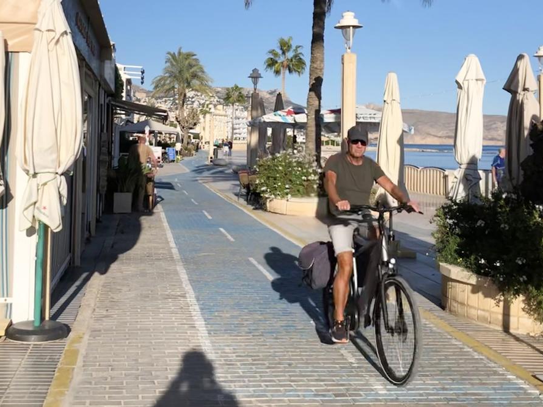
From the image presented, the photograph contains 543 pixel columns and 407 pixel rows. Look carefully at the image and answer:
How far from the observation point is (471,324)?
7968 millimetres

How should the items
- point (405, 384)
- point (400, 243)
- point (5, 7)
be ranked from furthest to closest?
point (400, 243)
point (5, 7)
point (405, 384)

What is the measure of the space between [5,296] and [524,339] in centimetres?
495

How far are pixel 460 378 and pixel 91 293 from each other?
15.6 feet

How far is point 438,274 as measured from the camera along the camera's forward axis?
11301 millimetres

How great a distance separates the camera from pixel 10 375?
5.94m

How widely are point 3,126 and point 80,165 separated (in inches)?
142

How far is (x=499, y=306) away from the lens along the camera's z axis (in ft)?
25.4

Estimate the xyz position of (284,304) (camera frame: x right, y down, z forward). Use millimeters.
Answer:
(154, 1152, 8898)

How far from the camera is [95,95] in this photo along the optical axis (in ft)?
44.1

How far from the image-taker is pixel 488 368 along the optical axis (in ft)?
20.9

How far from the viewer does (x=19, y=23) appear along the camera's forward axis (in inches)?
285

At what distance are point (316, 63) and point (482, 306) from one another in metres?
15.9

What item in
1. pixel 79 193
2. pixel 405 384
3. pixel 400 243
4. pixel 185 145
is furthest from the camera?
pixel 185 145

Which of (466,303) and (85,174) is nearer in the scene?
(466,303)

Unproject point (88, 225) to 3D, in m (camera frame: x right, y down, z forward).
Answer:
(-3.34, 0.40, 14.33)

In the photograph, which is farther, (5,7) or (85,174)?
(85,174)

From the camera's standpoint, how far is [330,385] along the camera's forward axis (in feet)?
19.2

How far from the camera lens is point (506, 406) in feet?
17.8

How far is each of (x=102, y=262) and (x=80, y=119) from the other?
4.91 m

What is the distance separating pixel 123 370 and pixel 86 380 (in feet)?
1.21

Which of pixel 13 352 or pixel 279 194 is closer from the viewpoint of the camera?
pixel 13 352

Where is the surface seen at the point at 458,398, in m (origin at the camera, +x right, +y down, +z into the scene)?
(1.35, 1.41, 5.57)
